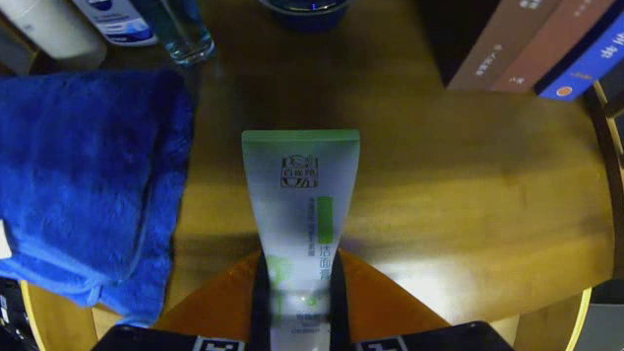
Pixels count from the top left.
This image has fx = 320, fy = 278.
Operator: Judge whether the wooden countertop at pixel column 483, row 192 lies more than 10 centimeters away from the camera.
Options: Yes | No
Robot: Yes
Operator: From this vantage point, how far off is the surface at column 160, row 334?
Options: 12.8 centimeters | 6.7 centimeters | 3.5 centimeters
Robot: 6.7 centimeters
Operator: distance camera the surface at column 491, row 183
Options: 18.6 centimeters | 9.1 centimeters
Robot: 18.6 centimeters
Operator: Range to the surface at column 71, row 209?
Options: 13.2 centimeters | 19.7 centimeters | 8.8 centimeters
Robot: 13.2 centimeters
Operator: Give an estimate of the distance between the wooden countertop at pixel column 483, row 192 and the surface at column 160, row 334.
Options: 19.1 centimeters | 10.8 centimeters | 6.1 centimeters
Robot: 19.1 centimeters
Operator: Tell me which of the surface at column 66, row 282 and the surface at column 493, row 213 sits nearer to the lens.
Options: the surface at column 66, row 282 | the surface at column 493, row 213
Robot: the surface at column 66, row 282
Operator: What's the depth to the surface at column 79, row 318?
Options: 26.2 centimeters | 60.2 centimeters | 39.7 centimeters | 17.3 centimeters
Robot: 17.3 centimeters
